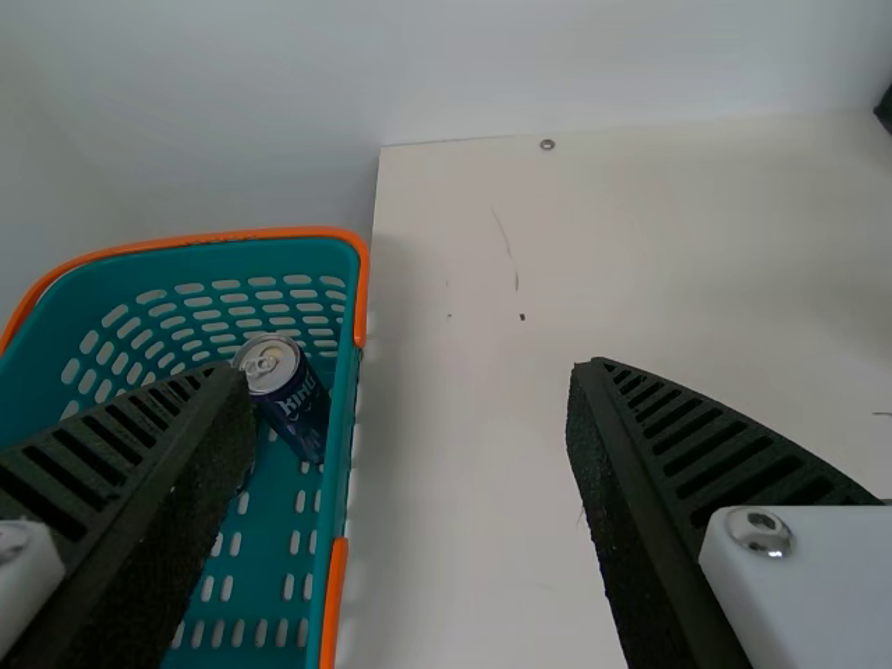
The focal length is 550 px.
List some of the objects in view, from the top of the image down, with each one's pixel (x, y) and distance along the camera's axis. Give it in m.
- teal plastic basket: [96, 328]; 0.460 m
- dark blue soda can: [287, 392]; 0.418 m

